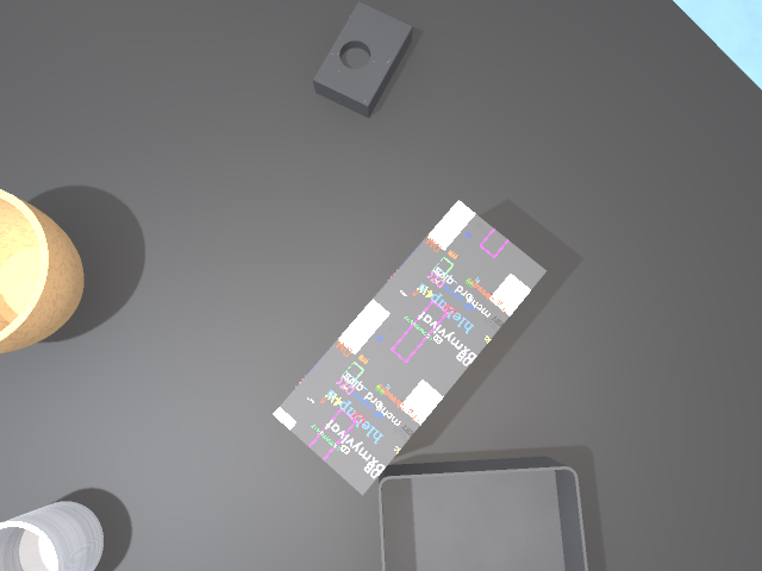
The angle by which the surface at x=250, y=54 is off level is 0°.
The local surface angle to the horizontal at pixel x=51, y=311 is 86°.
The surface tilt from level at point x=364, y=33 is 0°.
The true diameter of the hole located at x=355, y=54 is 21 mm.
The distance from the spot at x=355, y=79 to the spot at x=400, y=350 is 192 mm.
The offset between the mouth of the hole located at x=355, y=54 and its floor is 8 mm.
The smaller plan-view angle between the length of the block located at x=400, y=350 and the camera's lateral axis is 49°.
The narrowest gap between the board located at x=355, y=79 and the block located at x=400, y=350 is 97 mm.
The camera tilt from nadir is 9°.
